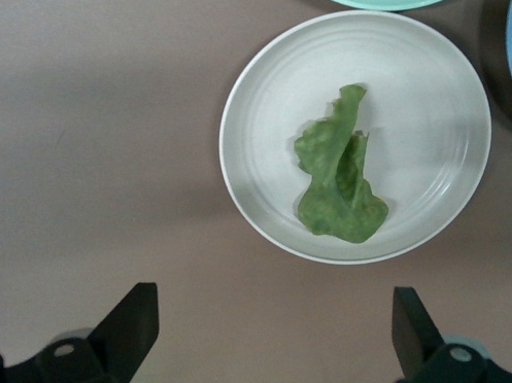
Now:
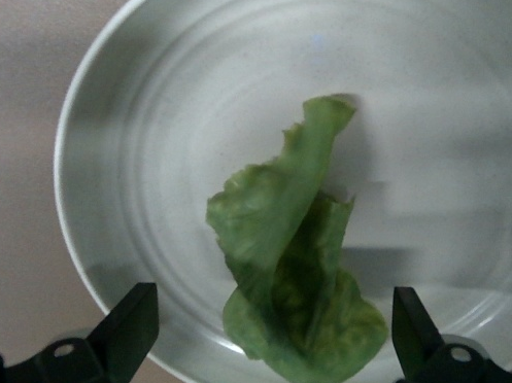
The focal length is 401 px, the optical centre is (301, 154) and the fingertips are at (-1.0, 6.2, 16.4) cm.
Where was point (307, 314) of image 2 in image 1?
[351, 190]
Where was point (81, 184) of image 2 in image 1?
[228, 139]
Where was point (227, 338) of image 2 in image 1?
[299, 223]
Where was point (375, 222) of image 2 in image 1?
[378, 148]
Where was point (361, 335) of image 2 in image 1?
[375, 209]
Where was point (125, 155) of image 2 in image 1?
[246, 123]
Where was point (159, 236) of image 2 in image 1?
[260, 167]
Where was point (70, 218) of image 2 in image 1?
[223, 156]
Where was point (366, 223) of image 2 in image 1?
[373, 149]
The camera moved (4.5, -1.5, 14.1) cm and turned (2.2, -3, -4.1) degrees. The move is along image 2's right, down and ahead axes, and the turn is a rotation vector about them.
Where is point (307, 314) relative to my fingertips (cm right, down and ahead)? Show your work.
Same point in image 1: (351, 190)
Lens distortion: small
Corrected for the turn = (351, 190) rotated by (-2.2, 3, 4.1) degrees = (369, 210)
Shift in y = 210 − 314 = -104 px
Pixels from centre = 210 − 154 = 56 px
Depth = (focal length × move down − pixels from centre × move ahead) / shift = (401 × (-1.5) − 56 × 14.1) / (-104) = (-601.5 − 789.6) / (-104) = -1391.1 / (-104) = 13.4 cm
Right of the camera = (x − centre x) × depth / focal length = (307 − 301) × 13.4 / 401 = 0.2 cm
Down from the camera = (y − centre y) × depth / focal length = (314 − 154) × 13.4 / 401 = 5.3 cm
From the fingertips = (right, down, depth) − fingertips = (0.2, 5.3, 13.4) − (-1.0, 6.2, 16.4) = (1.2, -0.9, -3.0) cm
Would the fingertips close on that exact spot? maybe
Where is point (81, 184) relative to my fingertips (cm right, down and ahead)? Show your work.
Same point in image 1: (228, 139)
Lens distortion: small
Corrected for the turn = (228, 139) rotated by (-2.2, 3, 4.1) degrees = (250, 150)
Shift in x = 250 − 81 = 169 px
Pixels from centre = 250 − 301 = -51 px
Depth = (focal length × move right − pixels from centre × move ahead) / shift = (401 × 4.5 − (-51) × 14.1) / 169 = (1804.5 − (-719.1)) / 169 = 2523.6 / 169 = 14.9 cm
Right of the camera = (x − centre x) × depth / focal length = (81 − 301) × 14.9 / 401 = -8.2 cm
Down from the camera = (y − centre y) × depth / focal length = (184 − 154) × 14.9 / 401 = 1.1 cm
From the fingertips = (right, down, depth) − fingertips = (-8.2, 1.1, 14.9) − (-1.0, 6.2, 16.4) = (-7.2, -5.1, -1.5) cm
Would the fingertips close on that exact spot? no
